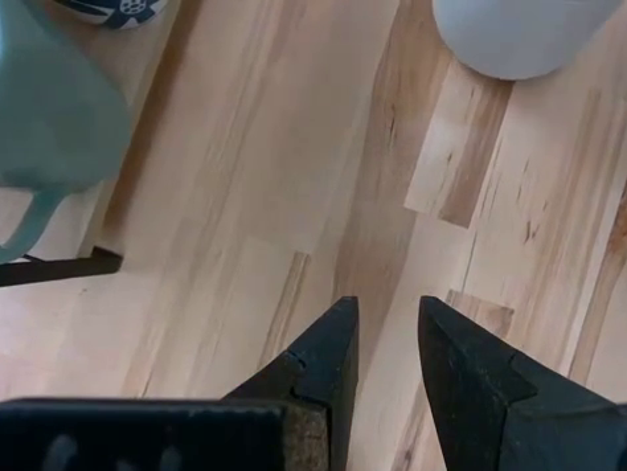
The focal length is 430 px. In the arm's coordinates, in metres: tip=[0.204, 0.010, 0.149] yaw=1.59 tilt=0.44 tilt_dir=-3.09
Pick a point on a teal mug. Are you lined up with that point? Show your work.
Teal mug: at (29, 121)
Where the gripper would land: (375, 296)
Error right in the image ≈ -0.131 m
Error up in the image ≈ 0.068 m
Image right, in the arm's axes = (cos(yaw), sin(yaw)) = (cos(1.59), sin(1.59)) = (-0.019, 1.000)
Image up, in the arm's axes = (-sin(yaw), cos(yaw)) = (-1.000, -0.019)
Move = error right * image right + error up * image up = -0.131 * (-0.019, 1.000) + 0.068 * (-1.000, -0.019) = (-0.066, -0.132) m
New position = tip + move = (0.204, 0.010) + (-0.066, -0.132) = (0.138, -0.122) m
Length of the move = sqrt((-0.066)^2 + (-0.132)^2) = 0.148 m
Lined up (within 0.02 m)? 0.148 >= 0.02, so no
